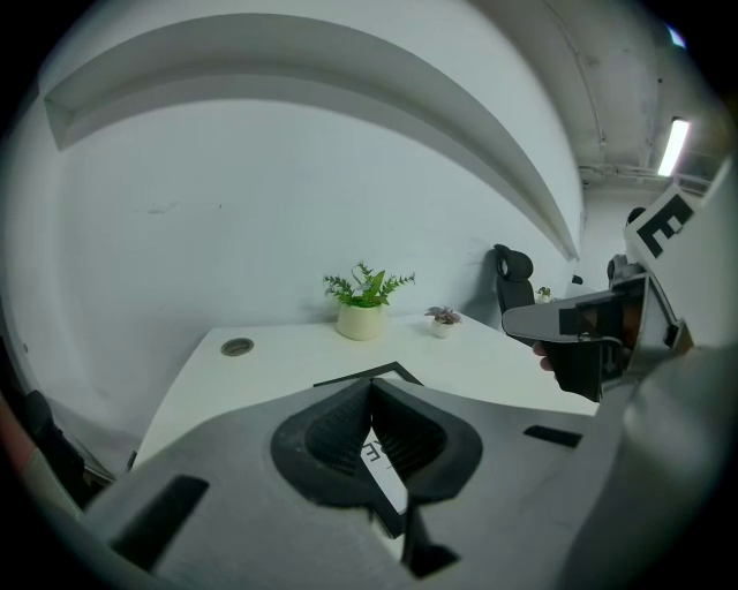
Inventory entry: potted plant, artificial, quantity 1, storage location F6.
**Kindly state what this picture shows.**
The picture shows a wide-angle view from a gripper facing a white table with potted plants in an indoor room.

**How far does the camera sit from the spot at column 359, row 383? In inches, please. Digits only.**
3.9

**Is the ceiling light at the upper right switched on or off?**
Switched on

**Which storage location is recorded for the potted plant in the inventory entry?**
Location F6

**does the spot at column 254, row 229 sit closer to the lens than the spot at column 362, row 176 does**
yep

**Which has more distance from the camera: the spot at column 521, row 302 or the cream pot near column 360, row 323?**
spot at column 521, row 302

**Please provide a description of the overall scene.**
A gripper with dark, ridged jaws is held over a white table standing against a white wall, with potted plants and a black-framed item on the tabletop. Another gripper-like device is held by a hand at the right. An office chair and a lit ceiling light are visible in the background.

